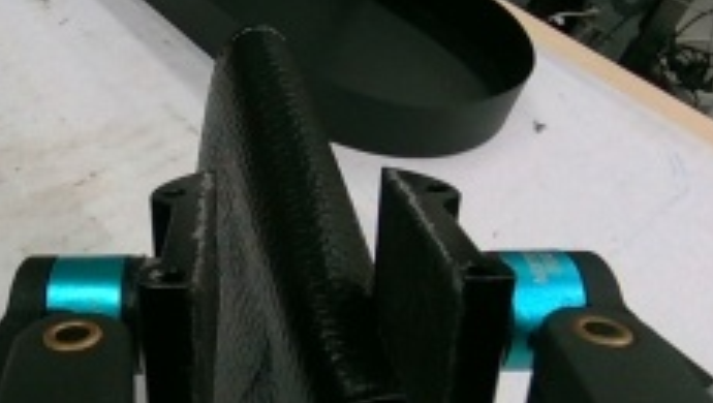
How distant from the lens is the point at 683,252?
0.329 metres

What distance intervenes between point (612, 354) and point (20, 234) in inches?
8.65

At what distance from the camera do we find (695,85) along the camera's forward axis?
6.228 feet

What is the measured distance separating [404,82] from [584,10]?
1435 millimetres

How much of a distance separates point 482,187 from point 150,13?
0.659 ft

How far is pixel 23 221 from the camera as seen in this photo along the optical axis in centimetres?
23.9

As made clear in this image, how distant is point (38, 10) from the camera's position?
34.6cm

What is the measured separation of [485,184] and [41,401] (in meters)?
0.285

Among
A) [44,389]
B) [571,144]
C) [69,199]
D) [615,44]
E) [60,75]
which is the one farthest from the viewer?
[615,44]

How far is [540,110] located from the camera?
1.287 feet

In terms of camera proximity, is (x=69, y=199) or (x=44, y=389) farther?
(x=69, y=199)

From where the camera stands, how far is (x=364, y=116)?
0.313 metres

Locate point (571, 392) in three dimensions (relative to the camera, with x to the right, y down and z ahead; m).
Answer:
(0.022, 0.020, 0.072)

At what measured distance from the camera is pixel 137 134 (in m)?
0.293

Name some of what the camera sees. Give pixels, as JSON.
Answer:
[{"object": "wallet", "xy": [271, 280]}]

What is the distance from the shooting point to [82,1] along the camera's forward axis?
14.30 inches

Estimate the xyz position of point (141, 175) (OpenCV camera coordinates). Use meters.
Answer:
(-0.090, -0.011, 0.274)

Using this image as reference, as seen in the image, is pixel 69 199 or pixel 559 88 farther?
pixel 559 88
